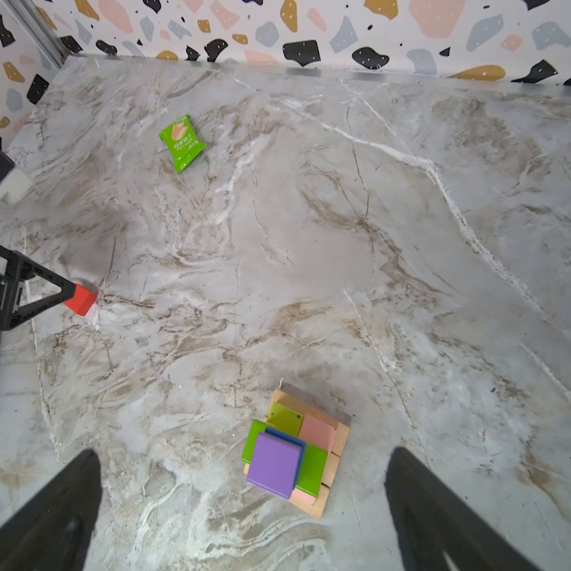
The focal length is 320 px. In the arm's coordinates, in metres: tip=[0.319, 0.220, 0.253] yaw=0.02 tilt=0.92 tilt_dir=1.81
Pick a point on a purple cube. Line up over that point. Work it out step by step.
Purple cube: pixel (274, 464)
Where the gripper would land: (295, 449)
Gap right in the image: about -0.014 m
Gap up in the image: about -0.009 m
Image right, in the arm's axes = (cos(yaw), sin(yaw)) = (cos(0.02), sin(0.02)) = (1.000, 0.020)
Image up, in the arm's axes = (-sin(yaw), cos(yaw)) = (-0.020, 1.000)
Move = gap right * image right + gap up * image up = -0.014 * (1.000, 0.020) + (-0.009) * (-0.020, 1.000) = (-0.014, -0.009) m
New position = tip + move = (0.319, 0.220) + (-0.014, -0.009) = (0.305, 0.211) m
Distance to move = sqrt((-0.014)^2 + (-0.009)^2) = 0.017 m
Already lined up (within 0.02 m)? 0.017 < 0.02, so yes
